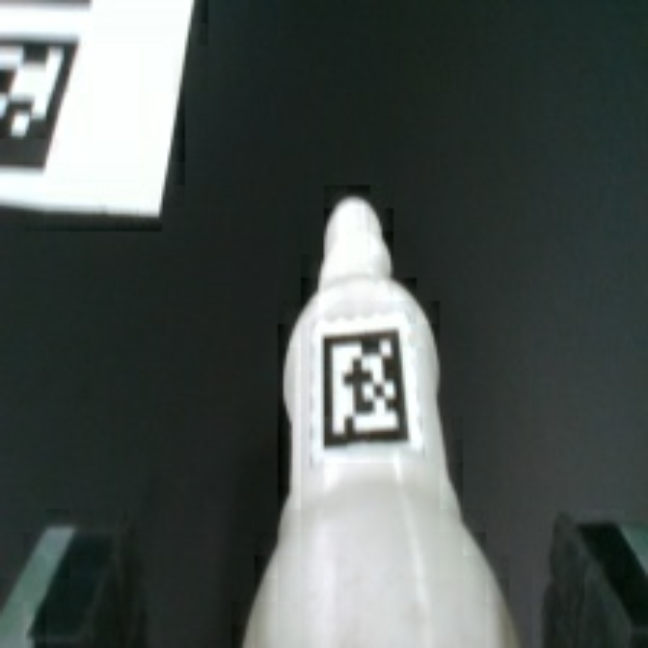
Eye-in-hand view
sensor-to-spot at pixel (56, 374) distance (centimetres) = 15.8
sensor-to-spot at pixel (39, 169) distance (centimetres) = 18.9
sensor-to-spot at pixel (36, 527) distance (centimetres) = 14.0
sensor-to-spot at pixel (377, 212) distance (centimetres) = 18.6
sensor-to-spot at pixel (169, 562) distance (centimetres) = 13.7
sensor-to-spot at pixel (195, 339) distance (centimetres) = 16.4
